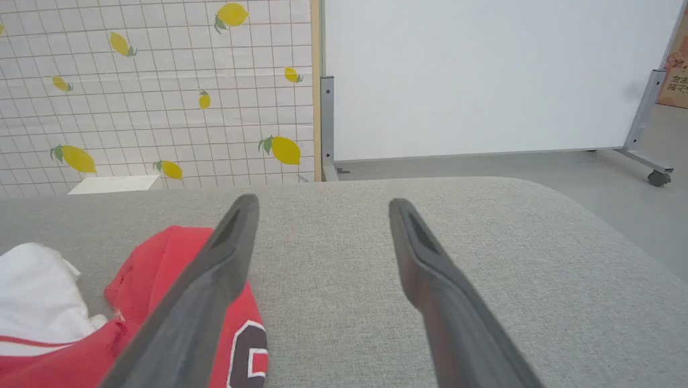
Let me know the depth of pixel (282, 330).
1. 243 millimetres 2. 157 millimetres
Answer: 1. 243 millimetres
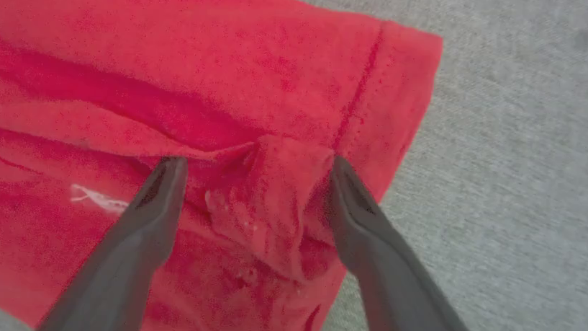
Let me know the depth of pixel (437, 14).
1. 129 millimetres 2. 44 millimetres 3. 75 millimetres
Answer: 1. 129 millimetres
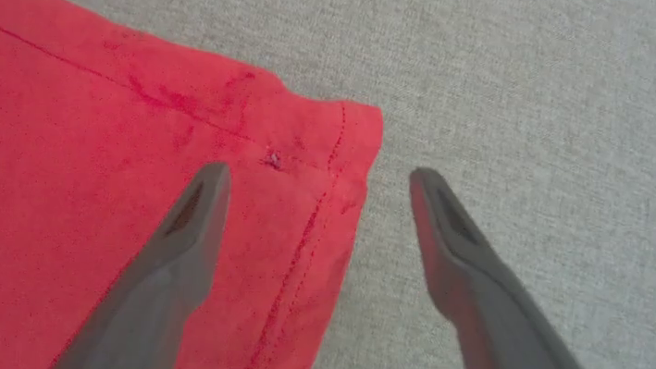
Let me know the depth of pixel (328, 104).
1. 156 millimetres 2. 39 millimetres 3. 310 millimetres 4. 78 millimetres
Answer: 1. 156 millimetres
